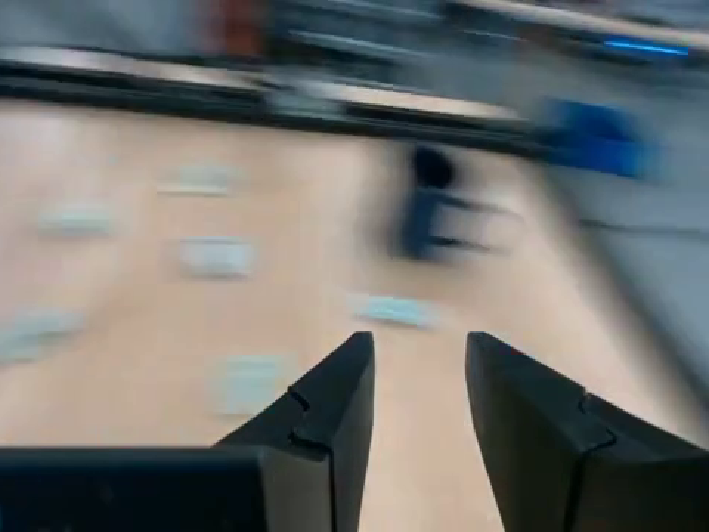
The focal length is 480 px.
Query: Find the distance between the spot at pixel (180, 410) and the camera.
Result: It's about 32.6 cm away.
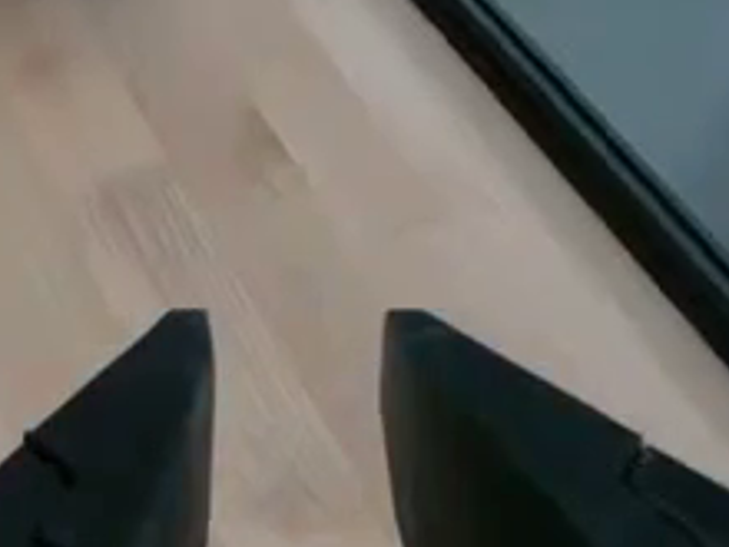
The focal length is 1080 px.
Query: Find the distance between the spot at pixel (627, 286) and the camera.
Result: It's about 41.3 cm away.
